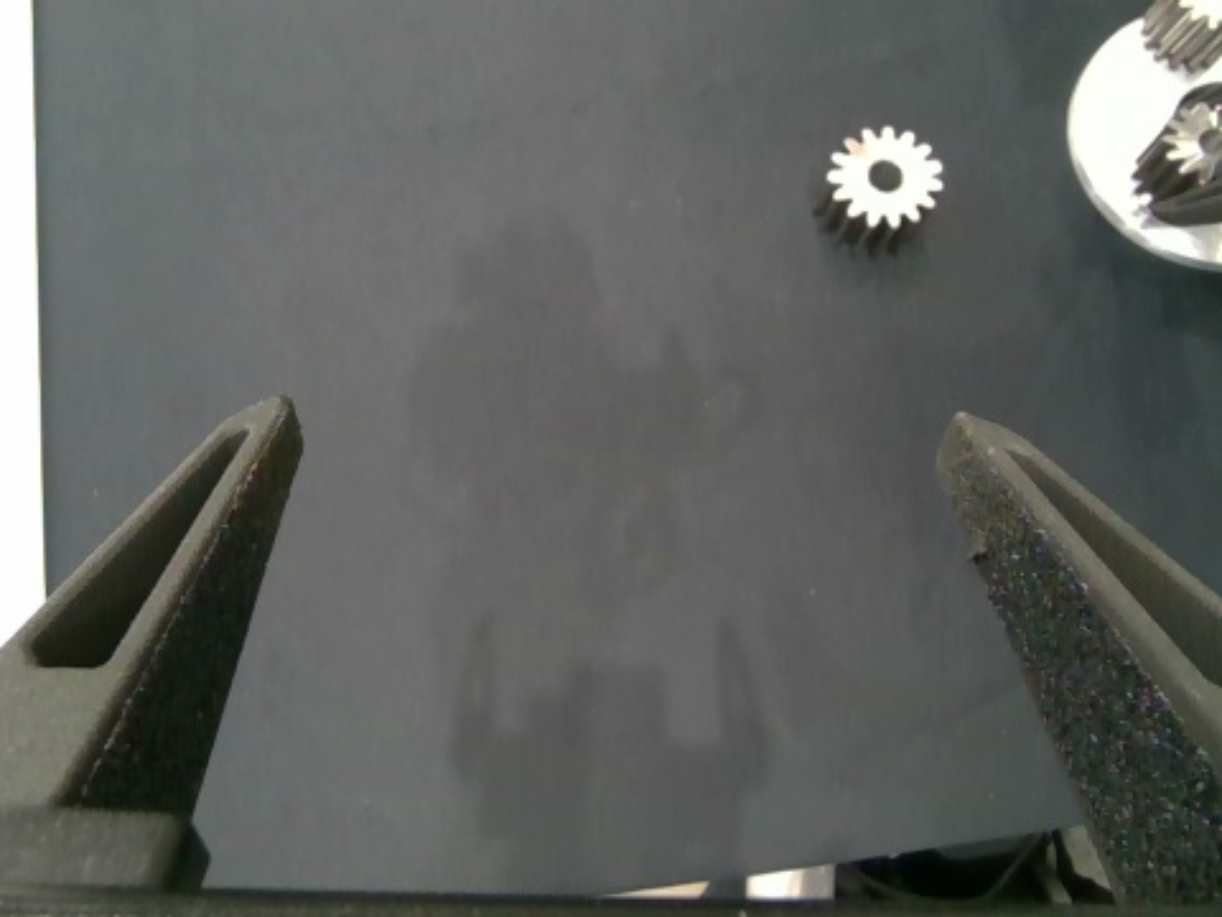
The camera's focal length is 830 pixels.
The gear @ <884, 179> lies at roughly 381 millimeters from the camera.
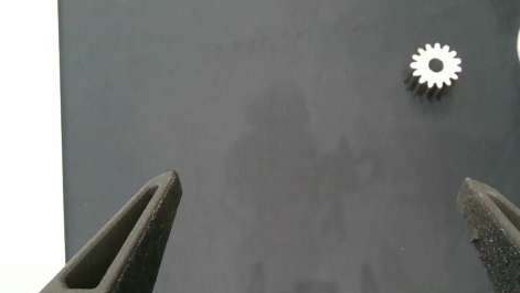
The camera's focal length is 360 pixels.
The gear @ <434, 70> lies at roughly 377 millimeters from the camera.
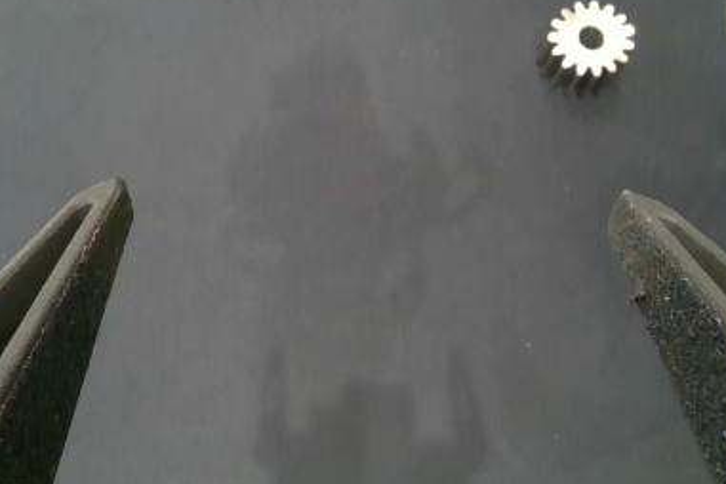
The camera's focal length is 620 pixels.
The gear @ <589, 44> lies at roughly 386 millimeters from the camera.
